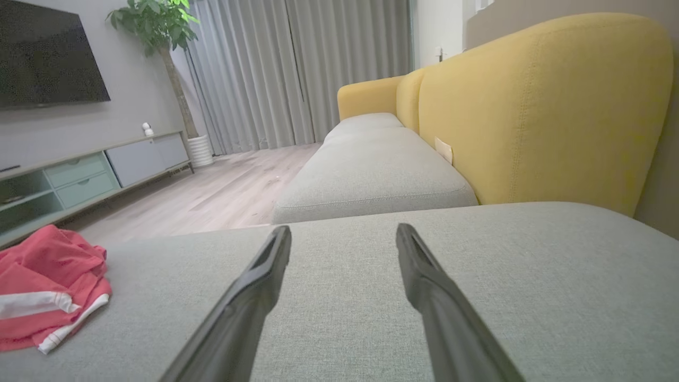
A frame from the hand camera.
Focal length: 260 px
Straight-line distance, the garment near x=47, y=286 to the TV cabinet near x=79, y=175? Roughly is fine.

Approximately 217cm

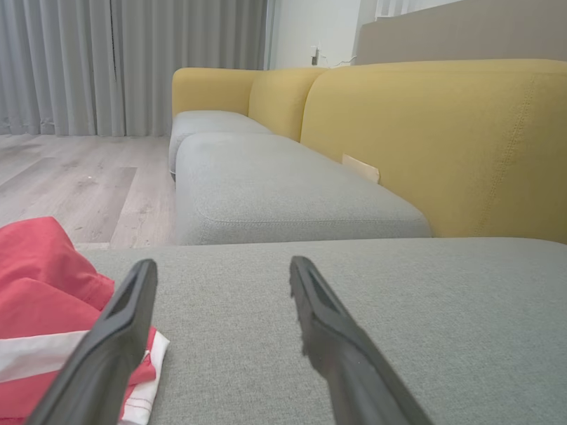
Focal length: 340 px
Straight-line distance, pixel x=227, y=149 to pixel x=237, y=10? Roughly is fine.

Approximately 292cm

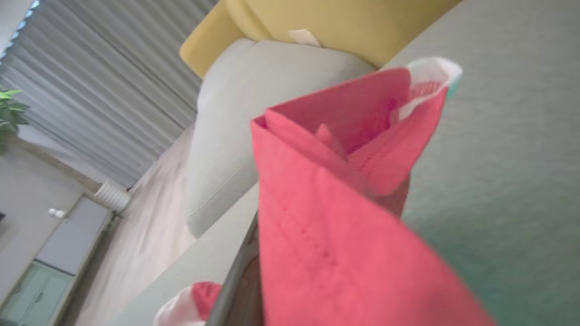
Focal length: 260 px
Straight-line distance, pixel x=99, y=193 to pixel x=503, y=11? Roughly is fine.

Approximately 359cm

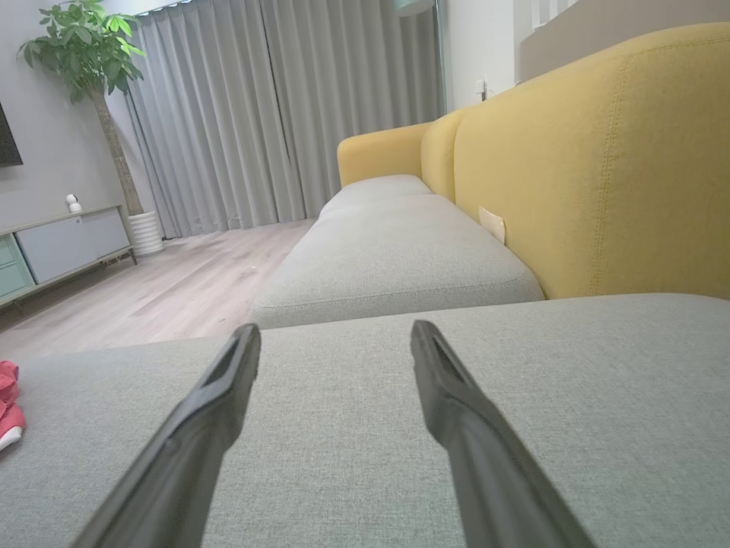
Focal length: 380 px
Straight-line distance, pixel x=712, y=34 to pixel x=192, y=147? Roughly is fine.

Approximately 403cm

